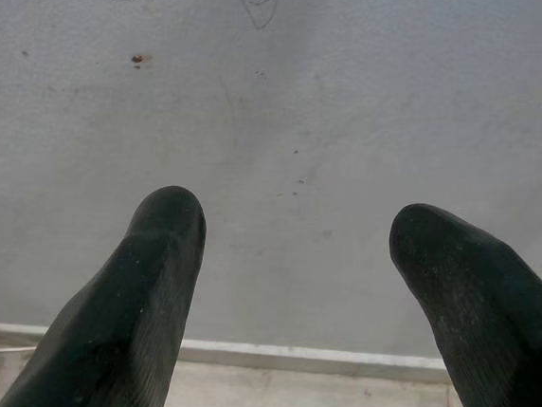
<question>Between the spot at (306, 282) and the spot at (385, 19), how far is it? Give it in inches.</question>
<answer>14.3 inches</answer>
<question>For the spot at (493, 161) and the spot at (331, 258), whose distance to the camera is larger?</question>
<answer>the spot at (331, 258)</answer>
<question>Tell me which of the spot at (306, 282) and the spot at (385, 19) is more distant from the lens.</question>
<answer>the spot at (306, 282)</answer>
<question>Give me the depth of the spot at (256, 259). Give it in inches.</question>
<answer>20.2 inches</answer>
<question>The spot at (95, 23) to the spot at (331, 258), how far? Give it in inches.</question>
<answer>14.2 inches</answer>
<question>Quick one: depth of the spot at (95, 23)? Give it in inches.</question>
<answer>11.8 inches</answer>
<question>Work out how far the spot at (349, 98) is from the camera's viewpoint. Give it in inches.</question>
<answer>12.9 inches</answer>
